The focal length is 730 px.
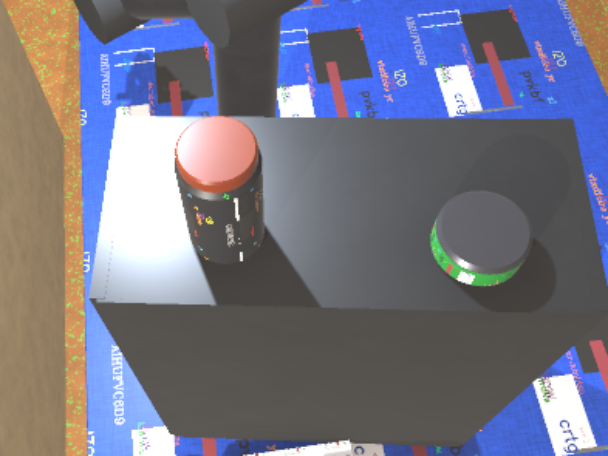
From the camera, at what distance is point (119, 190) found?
2.351 feet

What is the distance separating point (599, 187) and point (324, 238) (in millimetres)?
904

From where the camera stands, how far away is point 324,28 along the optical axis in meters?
1.595

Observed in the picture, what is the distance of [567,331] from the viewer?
2.339 ft

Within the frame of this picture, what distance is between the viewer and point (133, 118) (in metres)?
0.759

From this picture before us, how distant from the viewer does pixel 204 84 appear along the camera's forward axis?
1.516 metres

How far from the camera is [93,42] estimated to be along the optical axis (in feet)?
5.126

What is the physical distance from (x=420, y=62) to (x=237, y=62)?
768mm

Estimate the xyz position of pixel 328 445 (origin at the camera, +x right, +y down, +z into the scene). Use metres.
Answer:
(0.038, 0.342, 1.149)

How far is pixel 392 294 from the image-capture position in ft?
2.214

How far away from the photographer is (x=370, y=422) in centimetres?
105.6

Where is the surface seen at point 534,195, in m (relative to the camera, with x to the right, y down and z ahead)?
(0.221, -0.031, 0.729)
